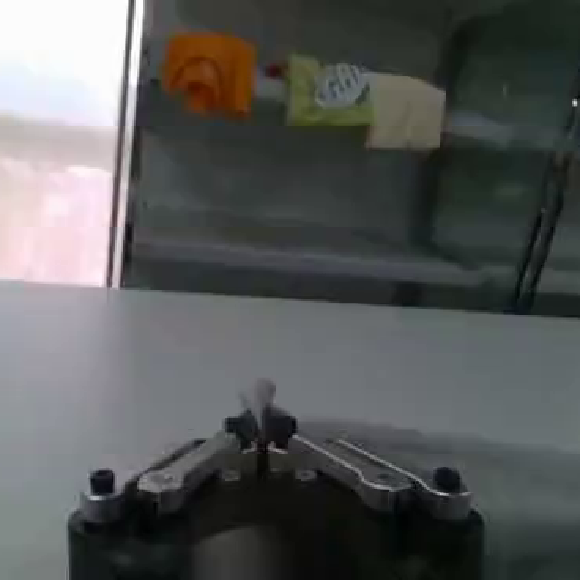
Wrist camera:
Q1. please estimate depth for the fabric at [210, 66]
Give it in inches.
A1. 40.2 inches

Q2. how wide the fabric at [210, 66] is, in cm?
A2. 18.1 centimeters

